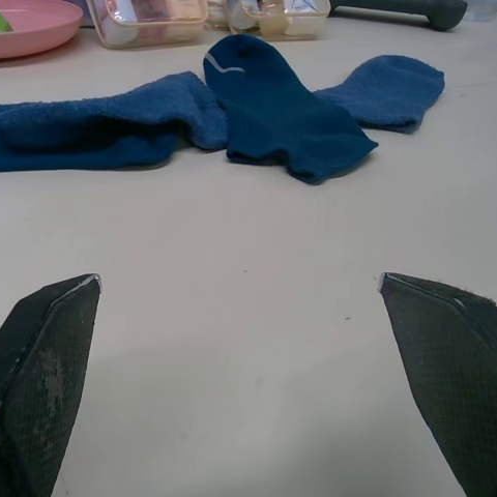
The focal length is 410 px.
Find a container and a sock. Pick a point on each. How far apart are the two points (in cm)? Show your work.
Container: at (296, 20), depth: about 46.7 cm
Sock: at (279, 123), depth: about 28.1 cm
Gap across the image: about 18.6 cm
Depth gap = 46.7 - 28.1 = 18.6 cm
Straight-line distance = sqrt(gap across the image^2 + depth gap^2) = sqrt(18.6^2 + 18.6^2) = 26.3 cm
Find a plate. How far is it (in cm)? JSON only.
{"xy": [30, 36], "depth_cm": 36.0}
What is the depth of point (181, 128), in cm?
26.8
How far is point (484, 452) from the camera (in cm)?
6.5
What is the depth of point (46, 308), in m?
0.073
